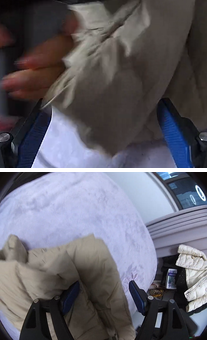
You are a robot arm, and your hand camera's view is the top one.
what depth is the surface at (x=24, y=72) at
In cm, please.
I'd say 11.1 cm.
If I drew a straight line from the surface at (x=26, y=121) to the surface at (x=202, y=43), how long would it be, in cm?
17.5 cm
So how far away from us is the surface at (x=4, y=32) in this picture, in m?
The surface at (x=4, y=32) sits about 0.097 m away.
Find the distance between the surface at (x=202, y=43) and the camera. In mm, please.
The depth is 165 mm.
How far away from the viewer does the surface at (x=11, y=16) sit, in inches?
The camera is 3.8 in from the surface at (x=11, y=16).
